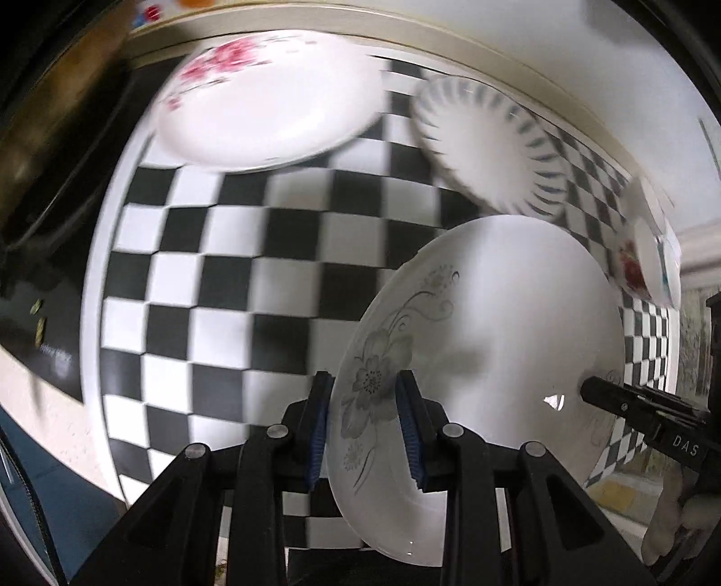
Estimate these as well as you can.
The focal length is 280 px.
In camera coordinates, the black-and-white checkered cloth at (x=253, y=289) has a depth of 0.20 meters.
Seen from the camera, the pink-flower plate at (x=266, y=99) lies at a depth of 0.21 meters.
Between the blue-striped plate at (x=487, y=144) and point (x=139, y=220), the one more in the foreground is point (x=139, y=220).
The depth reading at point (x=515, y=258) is 0.14 meters.
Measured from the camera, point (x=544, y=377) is 0.14 meters away.
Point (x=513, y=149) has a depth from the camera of 0.26 meters.
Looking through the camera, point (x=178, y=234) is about 0.19 meters away.
